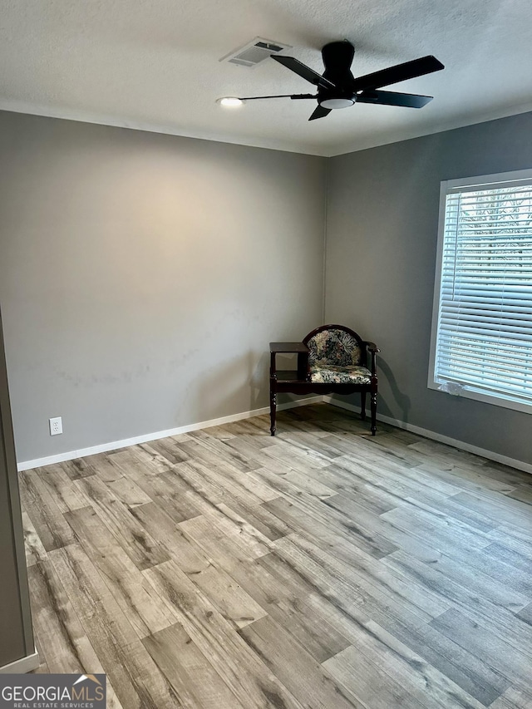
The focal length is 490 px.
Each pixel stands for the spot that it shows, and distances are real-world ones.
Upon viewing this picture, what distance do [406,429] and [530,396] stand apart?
115 cm

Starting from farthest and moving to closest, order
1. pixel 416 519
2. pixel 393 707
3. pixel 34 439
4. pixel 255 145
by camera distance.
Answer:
pixel 255 145, pixel 34 439, pixel 416 519, pixel 393 707

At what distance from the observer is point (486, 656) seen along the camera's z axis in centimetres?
189

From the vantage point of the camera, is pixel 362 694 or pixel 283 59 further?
pixel 283 59

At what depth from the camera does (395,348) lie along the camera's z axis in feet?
14.3

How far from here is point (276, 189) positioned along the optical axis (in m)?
4.46

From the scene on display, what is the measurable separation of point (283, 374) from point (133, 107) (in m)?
2.39

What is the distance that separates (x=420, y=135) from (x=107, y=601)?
384 cm

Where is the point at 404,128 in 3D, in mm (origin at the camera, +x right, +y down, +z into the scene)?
(1095, -1789, 3854)

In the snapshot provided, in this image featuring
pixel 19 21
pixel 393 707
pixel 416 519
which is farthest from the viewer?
pixel 416 519

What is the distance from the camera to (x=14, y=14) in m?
1.97

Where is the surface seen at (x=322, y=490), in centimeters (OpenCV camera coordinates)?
(37, 89, 319)

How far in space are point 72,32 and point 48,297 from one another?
5.77 feet

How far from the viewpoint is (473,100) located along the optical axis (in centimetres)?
313

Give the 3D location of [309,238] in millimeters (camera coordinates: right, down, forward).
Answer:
(427, -1140, 4770)

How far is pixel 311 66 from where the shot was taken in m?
2.55

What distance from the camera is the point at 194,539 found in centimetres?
266

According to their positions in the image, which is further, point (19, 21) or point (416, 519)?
point (416, 519)

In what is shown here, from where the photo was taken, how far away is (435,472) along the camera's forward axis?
11.4 ft

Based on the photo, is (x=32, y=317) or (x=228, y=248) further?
(x=228, y=248)

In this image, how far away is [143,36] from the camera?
2.17 m

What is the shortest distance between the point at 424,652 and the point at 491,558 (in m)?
0.82

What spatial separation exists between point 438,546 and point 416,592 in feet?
1.41
